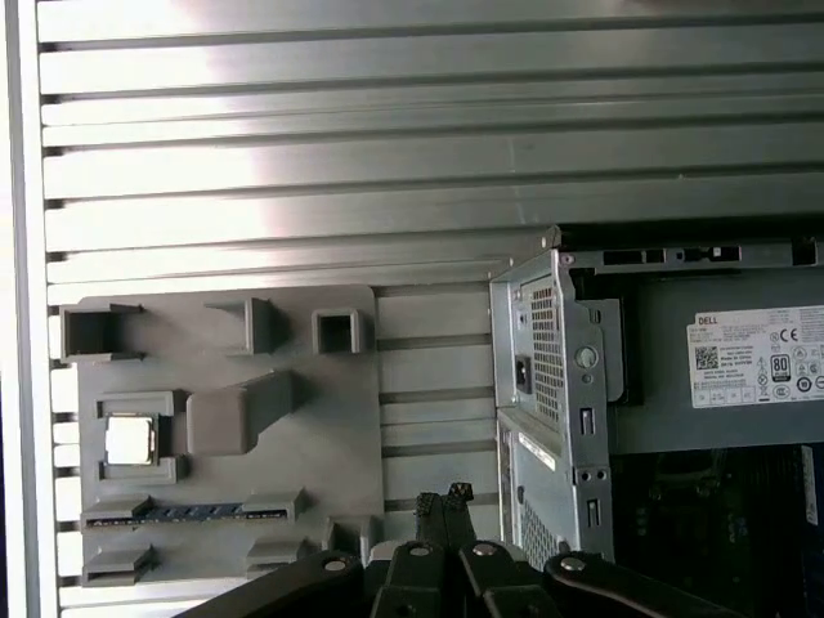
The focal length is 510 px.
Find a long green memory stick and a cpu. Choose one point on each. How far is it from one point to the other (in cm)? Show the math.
Long green memory stick: pixel (195, 513), depth: about 35.6 cm
Cpu: pixel (129, 439), depth: about 35.6 cm
Offset across the image: about 6.9 cm
Depth offset = 35.6 - 35.6 = 0.0 cm
Total distance = sqrt(offset across the image^2 + depth offset^2) = sqrt(6.9^2 + 0.0^2) = 6.9 cm
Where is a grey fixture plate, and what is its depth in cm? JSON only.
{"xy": [308, 425], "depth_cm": 37.3}
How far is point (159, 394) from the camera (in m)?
0.359
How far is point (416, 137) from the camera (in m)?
0.388
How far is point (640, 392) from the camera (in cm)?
21.7
